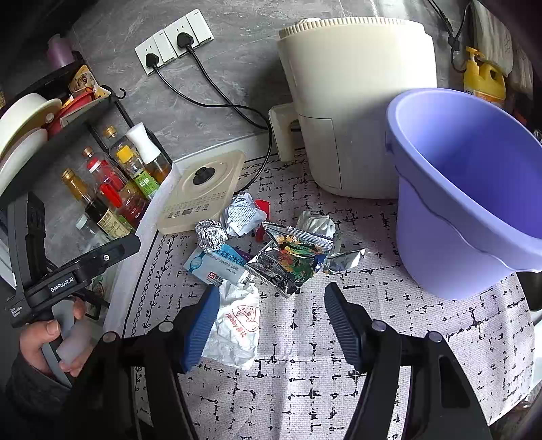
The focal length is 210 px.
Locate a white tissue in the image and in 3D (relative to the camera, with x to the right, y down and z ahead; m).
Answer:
[317,221], at (0.060, -0.013, 0.265)

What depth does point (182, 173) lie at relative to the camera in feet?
1.731

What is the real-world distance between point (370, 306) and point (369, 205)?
153mm

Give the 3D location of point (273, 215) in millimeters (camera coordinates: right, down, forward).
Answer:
(4, -28, 336)

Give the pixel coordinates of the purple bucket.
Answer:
(474,189)

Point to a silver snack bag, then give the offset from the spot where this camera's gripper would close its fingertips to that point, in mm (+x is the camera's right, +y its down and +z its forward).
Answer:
(287, 262), offset (17, -4, 93)

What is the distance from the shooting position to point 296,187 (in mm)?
361

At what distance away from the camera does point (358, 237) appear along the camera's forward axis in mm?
260

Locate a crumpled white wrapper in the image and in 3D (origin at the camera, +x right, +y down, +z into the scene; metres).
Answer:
[235, 325], at (-0.041, 0.107, 0.219)

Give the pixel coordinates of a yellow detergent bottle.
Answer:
[484, 76]

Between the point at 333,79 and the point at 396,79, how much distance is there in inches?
2.67

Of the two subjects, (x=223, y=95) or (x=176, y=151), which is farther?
(x=176, y=151)

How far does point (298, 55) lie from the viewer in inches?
6.31

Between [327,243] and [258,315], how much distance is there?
0.114m

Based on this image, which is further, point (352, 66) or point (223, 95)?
point (223, 95)

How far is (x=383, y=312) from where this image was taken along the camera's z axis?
19.1 cm

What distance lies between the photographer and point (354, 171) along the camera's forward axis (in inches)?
9.94

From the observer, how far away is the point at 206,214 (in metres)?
0.348

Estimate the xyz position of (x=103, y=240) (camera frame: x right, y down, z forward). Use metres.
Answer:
(-0.426, 0.020, 0.404)

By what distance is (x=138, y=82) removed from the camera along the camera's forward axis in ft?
1.060

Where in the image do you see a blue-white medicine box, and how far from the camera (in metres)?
(216,264), 0.277 metres

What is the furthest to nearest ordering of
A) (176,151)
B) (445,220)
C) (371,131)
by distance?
(176,151)
(371,131)
(445,220)

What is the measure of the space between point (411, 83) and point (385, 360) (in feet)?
0.786
